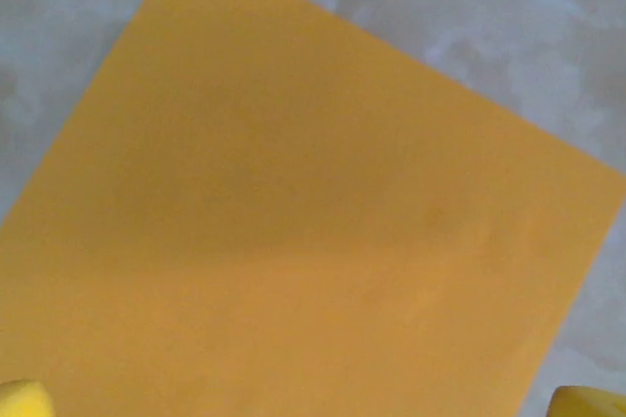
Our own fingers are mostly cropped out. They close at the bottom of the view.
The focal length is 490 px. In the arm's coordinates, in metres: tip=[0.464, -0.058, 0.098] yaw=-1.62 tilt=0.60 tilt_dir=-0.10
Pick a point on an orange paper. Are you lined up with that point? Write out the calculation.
Orange paper: pixel (286, 266)
Going straight down, the gripper lands at: (291, 359)
Error right in the picture ≈ -0.002 m
Error up in the picture ≈ 0.033 m
Picture right, in the arm's axes = (cos(yaw), sin(yaw)) = (cos(-1.62), sin(-1.62)) = (-0.049, -0.999)
Picture up, in the arm's axes = (-sin(yaw), cos(yaw)) = (0.999, -0.049)
Move = error right · picture right + error up · picture up = -0.002 · (-0.049, -0.999) + 0.033 · (0.999, -0.049) = (0.033, 0.000) m
Target = tip + move = (0.464, -0.058) + (0.033, 0.000) = (0.497, -0.058) m
Distance to move = √(0.033² + 0.000²) = 0.033 m
Lined up (within 0.02 m)? 0.033 ≥ 0.02, so no
